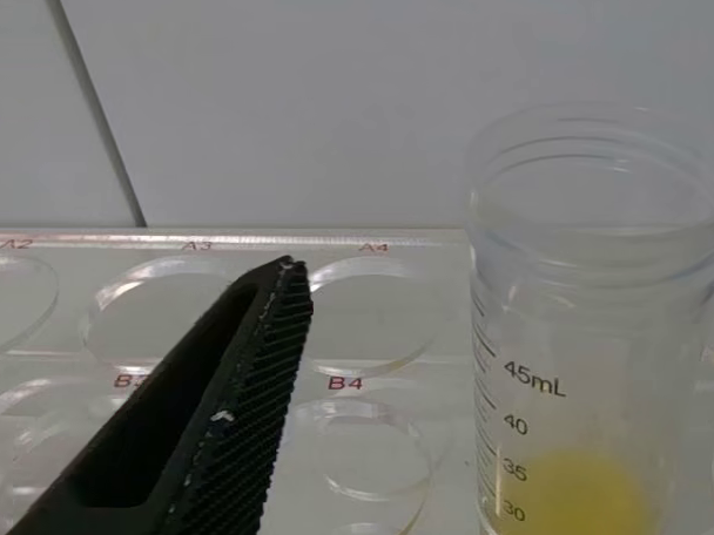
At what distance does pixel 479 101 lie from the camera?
244 mm

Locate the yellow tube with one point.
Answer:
(591, 390)

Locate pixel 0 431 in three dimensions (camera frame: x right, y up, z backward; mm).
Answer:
(-93, -44, -223)

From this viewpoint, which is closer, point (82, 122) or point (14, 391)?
point (14, 391)

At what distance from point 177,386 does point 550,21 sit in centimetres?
17.1

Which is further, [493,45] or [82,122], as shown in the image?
[82,122]

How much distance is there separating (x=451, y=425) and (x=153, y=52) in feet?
0.482

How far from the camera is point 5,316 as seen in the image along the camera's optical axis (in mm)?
269

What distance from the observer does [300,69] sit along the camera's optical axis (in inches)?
9.77

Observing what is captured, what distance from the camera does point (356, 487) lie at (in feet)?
0.611

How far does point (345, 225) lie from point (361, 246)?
15 mm

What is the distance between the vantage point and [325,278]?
10.18 inches

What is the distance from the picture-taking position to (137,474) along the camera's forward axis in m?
0.092

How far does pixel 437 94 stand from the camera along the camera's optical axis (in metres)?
0.245

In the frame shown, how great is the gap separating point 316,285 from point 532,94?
0.093 meters

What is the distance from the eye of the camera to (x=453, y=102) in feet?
0.807

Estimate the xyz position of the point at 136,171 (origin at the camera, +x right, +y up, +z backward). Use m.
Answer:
(-0.073, 0.032, -0.283)

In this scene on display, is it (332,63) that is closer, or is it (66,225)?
(332,63)
